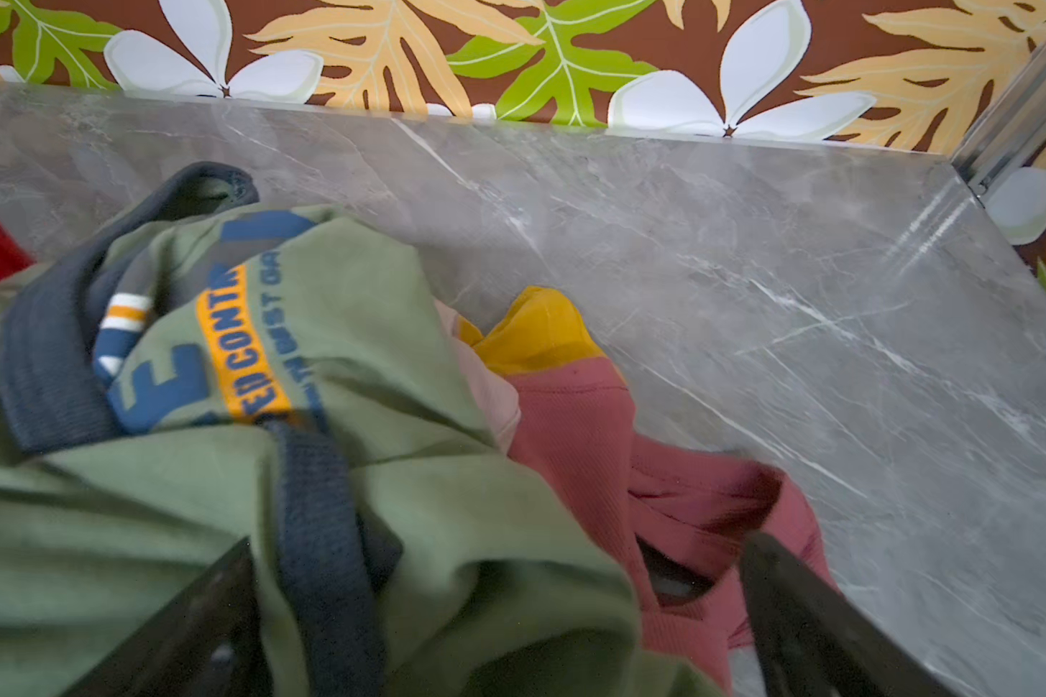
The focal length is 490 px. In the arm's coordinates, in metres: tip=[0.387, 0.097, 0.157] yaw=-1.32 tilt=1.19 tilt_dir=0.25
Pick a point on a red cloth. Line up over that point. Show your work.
Red cloth: pixel (655, 493)
Spot straight below the gripper: (497, 661)
Error right in the image ≈ 0.078 m
Error up in the image ≈ 0.062 m
Image right, in the arm's axes = (cos(yaw), sin(yaw)) = (cos(-1.32), sin(-1.32)) = (0.248, -0.969)
Image up, in the arm's axes = (-sin(yaw), cos(yaw)) = (0.969, 0.248)
Move = error right * image right + error up * image up = 0.078 * (0.248, -0.969) + 0.062 * (0.969, 0.248) = (0.079, -0.060) m
New position = tip + move = (0.387, 0.097) + (0.079, -0.060) = (0.466, 0.037) m
Length of the move = sqrt(0.079^2 + (-0.060)^2) = 0.099 m
Already lined up (within 0.02 m)? 0.099 >= 0.02, so no
